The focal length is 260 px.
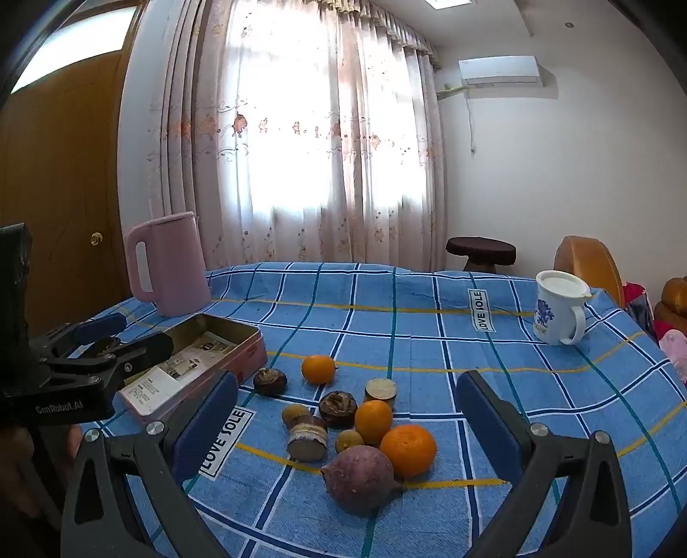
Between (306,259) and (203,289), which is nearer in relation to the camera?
(203,289)

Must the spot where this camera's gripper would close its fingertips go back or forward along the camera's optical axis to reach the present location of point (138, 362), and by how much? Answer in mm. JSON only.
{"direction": "back", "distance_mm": 20}

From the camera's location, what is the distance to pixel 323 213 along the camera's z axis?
4.948 ft

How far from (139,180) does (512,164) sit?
269.2cm

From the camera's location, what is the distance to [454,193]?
2.323 meters

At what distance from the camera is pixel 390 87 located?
1.564 meters

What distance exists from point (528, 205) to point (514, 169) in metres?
0.354

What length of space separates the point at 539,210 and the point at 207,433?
8.508 ft

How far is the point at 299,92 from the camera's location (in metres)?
1.122

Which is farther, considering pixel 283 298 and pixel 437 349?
pixel 283 298

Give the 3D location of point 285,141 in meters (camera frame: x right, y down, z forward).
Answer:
(-0.315, -0.803, 1.176)

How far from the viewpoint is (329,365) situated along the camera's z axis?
11.61 inches

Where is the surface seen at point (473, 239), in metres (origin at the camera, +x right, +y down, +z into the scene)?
(1.132, -0.501, 2.115)

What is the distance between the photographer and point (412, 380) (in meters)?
0.292

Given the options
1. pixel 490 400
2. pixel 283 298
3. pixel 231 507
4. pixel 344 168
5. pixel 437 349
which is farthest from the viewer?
pixel 344 168

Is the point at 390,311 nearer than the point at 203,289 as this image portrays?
Yes

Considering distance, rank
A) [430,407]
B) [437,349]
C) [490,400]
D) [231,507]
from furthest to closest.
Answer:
[437,349], [430,407], [231,507], [490,400]

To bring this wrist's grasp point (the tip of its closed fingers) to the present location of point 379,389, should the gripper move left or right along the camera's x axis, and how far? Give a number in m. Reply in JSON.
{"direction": "right", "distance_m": 0.032}

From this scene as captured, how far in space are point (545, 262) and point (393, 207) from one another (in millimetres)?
1485

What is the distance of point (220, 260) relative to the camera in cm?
111.8

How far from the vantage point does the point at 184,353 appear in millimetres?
352

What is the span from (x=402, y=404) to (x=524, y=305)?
1.033ft

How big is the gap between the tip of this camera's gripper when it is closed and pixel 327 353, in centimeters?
23.1

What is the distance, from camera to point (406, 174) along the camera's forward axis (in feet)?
6.440

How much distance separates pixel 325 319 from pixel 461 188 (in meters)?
2.412

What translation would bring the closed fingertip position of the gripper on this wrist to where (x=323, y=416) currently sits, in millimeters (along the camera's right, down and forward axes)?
(-24, 82, 109)

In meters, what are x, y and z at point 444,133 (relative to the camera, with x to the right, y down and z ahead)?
(0.981, -1.631, 2.151)
